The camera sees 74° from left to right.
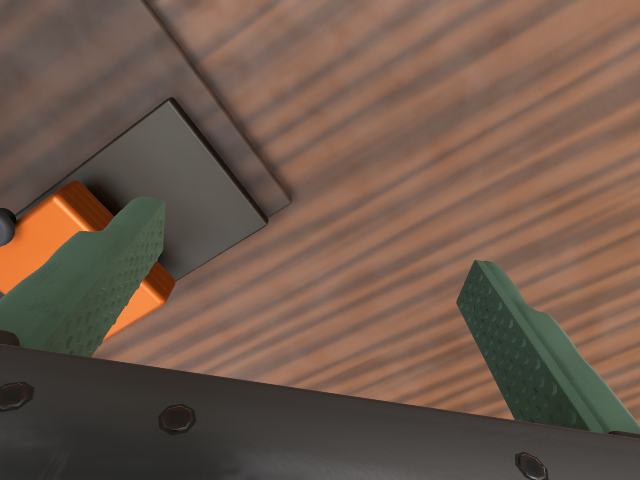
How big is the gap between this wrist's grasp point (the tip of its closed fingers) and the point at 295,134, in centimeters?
15.2

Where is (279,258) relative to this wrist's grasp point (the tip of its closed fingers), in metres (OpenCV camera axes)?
(-0.032, 0.009, 0.175)

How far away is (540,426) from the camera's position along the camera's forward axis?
0.068m

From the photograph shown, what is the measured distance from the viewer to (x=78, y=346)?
9.4 centimetres

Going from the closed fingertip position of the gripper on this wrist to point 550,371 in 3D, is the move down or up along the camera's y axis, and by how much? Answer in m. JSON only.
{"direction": "down", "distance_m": 0.027}

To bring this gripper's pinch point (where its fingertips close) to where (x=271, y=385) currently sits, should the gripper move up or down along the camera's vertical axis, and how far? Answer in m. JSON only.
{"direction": "down", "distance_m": 0.017}

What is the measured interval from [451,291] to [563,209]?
0.102 m

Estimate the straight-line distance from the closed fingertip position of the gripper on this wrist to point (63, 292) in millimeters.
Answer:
83

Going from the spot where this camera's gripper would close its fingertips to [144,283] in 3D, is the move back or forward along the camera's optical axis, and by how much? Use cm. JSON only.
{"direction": "forward", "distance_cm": 10.6}

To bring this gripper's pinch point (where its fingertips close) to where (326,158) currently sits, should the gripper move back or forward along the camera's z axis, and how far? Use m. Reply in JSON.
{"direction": "forward", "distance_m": 0.139}

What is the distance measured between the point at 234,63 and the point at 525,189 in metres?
0.218

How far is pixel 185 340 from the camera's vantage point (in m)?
0.365

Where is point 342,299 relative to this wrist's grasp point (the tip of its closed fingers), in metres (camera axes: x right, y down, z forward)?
(0.018, 0.044, 0.194)

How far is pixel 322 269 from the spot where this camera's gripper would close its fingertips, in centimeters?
18.1

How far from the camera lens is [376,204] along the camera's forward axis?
0.308m

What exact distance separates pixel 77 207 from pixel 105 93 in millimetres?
74

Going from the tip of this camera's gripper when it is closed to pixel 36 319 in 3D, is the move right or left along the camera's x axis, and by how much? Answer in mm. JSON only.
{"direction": "left", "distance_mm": 55}

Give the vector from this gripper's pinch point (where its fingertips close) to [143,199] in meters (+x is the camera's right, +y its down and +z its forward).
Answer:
(-0.058, -0.019, -0.015)

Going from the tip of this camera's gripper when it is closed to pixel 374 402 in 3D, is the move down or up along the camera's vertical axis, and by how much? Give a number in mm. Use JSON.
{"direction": "down", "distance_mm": 20}

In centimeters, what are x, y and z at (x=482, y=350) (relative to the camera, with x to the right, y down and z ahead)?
(5.2, 3.6, 13.6)
